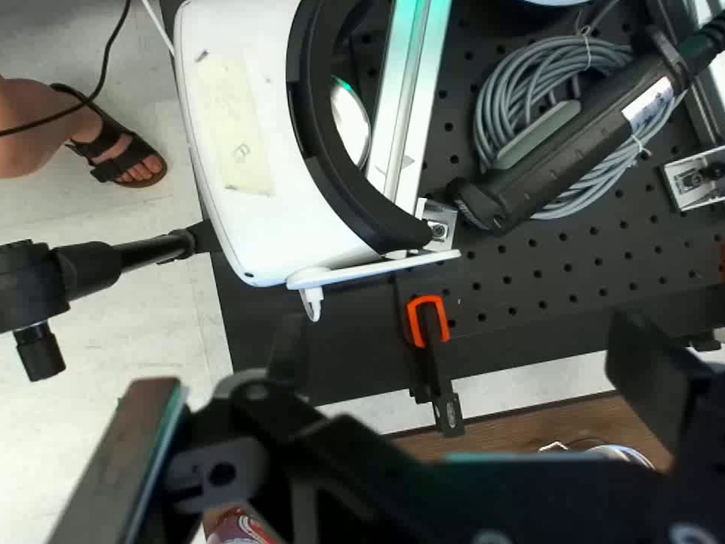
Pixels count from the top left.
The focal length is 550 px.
1. Tell me the depth offset from the white headset near (254, 143) to the spot at pixel (631, 452). Report lengths in millimetres. Use a full sentence.
Measured from the camera, the spot at pixel (631, 452) sits behind the white headset near (254, 143) by 188 mm.
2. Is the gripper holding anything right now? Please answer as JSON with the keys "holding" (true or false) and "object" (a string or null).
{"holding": false, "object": null}
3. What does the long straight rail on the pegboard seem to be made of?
Silvery metal, probably aluminium
4. How far is the white headset near (254, 143) to the spot at pixel (587, 383)? Report lengths in millimetres. Use a full sentence.
The direct distance between the white headset near (254, 143) and the spot at pixel (587, 383) works out to 376 mm.
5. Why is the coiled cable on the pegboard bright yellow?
It isn't yellow; it's grey.
